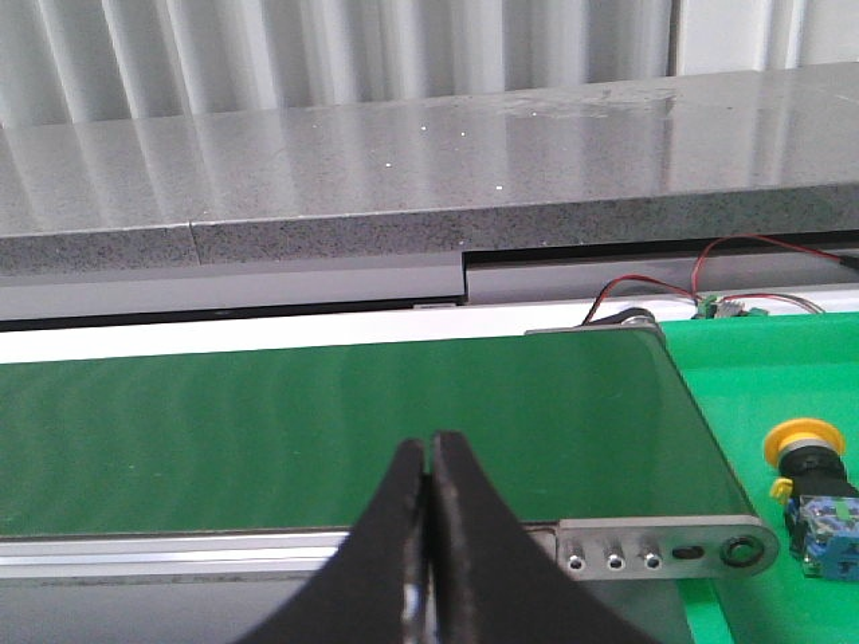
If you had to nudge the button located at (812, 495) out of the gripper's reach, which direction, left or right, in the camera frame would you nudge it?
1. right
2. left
1

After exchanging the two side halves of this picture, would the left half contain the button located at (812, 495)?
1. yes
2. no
1

